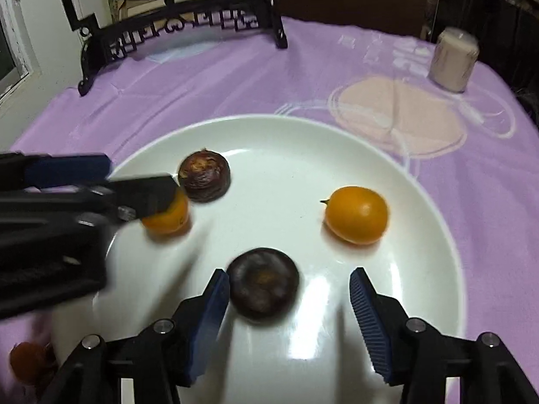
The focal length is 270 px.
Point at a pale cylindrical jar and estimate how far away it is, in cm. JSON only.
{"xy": [453, 58], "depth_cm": 27.7}
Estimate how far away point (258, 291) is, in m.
0.130
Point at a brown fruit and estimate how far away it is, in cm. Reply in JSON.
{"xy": [263, 290], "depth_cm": 13.1}
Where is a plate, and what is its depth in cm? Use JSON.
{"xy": [416, 262], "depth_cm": 15.0}
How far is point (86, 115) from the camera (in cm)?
28.1
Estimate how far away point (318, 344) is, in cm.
13.4
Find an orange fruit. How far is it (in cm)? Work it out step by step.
Location: (356, 214)
Endpoints: (324, 215), (389, 217)
Apparent size = √((389 - 324)² + (217 - 215)²) = 65 px
Actual size ≈ 3.9 cm
Depth = focal length · actual size / apparent size = 270 · 3.9 / 65 = 16.2 cm
